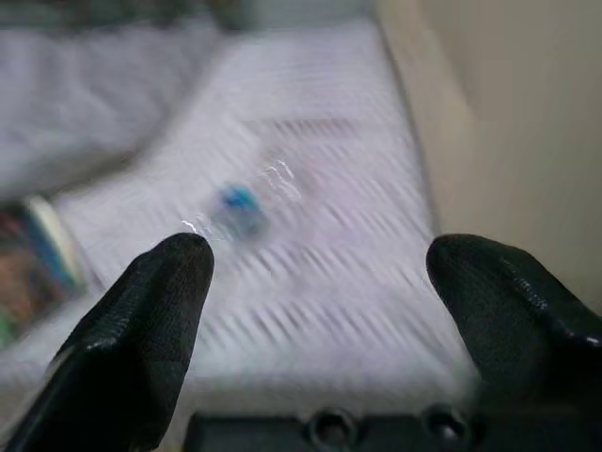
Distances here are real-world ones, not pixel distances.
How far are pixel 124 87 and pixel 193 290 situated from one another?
877mm

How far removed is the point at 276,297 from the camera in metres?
0.43

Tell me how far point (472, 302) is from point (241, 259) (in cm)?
40.1

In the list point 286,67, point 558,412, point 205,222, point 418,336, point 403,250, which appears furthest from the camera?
point 286,67

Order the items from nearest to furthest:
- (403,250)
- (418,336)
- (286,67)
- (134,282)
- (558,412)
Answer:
(558,412) → (134,282) → (418,336) → (403,250) → (286,67)

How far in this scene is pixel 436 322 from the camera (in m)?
0.39

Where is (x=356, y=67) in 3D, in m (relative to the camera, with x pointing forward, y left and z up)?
(0.840, -0.115, 0.350)

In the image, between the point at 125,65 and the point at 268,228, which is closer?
the point at 268,228

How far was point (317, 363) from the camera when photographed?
0.39 meters

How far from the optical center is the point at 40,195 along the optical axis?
21.27 inches

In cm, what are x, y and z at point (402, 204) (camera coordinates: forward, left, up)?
(50.7, -13.1, 2.6)

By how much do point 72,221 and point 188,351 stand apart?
54.5 centimetres

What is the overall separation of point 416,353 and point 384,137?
0.36 meters

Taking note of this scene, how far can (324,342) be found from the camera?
39.6 centimetres

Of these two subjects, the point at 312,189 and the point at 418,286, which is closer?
the point at 418,286

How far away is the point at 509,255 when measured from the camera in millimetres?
78

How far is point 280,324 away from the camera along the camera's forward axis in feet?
1.34

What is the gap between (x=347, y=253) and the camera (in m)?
0.46

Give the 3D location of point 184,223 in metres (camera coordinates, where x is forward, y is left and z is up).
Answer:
(0.517, 0.163, 0.001)

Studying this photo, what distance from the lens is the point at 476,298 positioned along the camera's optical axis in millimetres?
81

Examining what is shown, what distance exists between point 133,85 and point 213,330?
2.131 ft

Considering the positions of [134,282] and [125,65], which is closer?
[134,282]

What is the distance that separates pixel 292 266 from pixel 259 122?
35.1 centimetres
